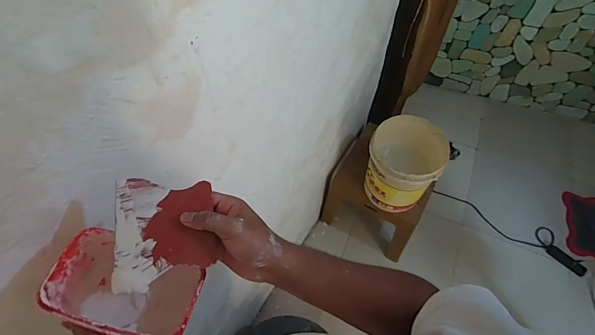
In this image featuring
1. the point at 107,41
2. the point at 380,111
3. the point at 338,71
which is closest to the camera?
the point at 107,41

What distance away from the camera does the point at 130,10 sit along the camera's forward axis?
15.31 inches

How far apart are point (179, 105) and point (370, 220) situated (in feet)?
5.382

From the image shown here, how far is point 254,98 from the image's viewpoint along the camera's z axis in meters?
0.736

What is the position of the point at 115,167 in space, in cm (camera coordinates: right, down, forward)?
(-25.2, 0.0, 48.3)

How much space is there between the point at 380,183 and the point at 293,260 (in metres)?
1.195

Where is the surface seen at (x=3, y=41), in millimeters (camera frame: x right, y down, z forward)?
(-255, -109, 300)

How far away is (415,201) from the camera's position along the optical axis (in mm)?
1657

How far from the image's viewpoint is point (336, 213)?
6.837 ft

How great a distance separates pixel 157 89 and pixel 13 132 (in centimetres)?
17.8

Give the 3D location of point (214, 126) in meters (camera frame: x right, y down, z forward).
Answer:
(-0.156, -0.077, 0.655)

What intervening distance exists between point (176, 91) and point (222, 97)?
0.421ft

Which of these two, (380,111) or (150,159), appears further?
(380,111)

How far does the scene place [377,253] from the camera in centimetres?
204.9

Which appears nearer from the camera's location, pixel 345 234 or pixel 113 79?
pixel 113 79

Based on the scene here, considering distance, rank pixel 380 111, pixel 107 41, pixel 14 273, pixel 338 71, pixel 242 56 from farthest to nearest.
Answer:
pixel 380 111 → pixel 338 71 → pixel 242 56 → pixel 14 273 → pixel 107 41

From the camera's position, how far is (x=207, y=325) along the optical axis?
1.223m

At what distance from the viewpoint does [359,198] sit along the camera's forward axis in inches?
78.54

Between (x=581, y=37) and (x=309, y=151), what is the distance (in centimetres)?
183.1

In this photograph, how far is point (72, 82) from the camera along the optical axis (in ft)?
1.221

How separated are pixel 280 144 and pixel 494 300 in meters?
1.758

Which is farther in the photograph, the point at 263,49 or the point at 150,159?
the point at 263,49

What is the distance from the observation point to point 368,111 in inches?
76.01
